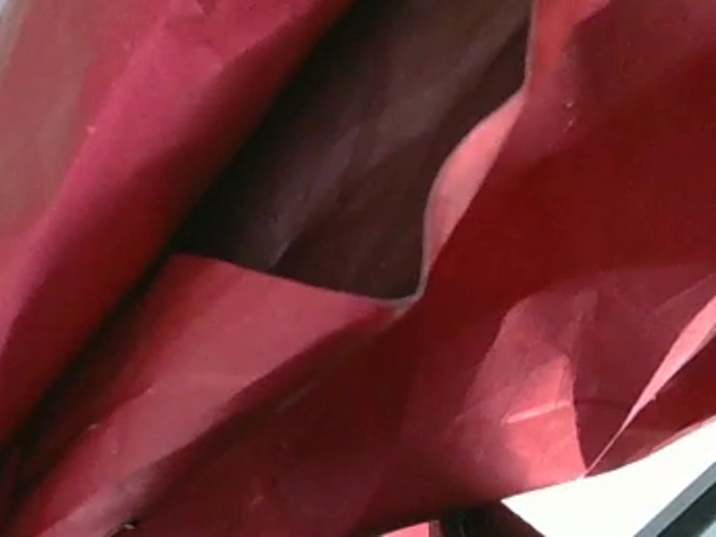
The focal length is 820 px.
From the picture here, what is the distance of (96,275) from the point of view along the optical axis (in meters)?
0.082

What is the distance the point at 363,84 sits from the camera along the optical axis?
0.087m

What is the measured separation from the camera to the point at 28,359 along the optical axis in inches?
3.15

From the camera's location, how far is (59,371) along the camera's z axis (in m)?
0.085

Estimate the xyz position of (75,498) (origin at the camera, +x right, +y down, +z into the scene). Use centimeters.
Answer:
(-2.8, 2.3, 7.9)

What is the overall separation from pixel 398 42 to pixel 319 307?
29mm

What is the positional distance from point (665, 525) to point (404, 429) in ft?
0.801

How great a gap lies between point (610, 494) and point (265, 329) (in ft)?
0.642

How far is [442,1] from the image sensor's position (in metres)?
0.086

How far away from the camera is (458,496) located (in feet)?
0.296

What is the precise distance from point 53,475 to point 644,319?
0.066m

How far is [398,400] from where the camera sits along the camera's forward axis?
0.087m

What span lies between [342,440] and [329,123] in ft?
0.110

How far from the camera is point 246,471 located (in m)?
0.084

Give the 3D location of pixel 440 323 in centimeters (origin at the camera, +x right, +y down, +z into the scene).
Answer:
(0.9, 0.6, 8.8)

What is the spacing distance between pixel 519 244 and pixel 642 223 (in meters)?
0.015

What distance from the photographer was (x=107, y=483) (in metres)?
0.078

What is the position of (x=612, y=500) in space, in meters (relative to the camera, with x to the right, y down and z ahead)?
(0.080, 0.073, 0.244)
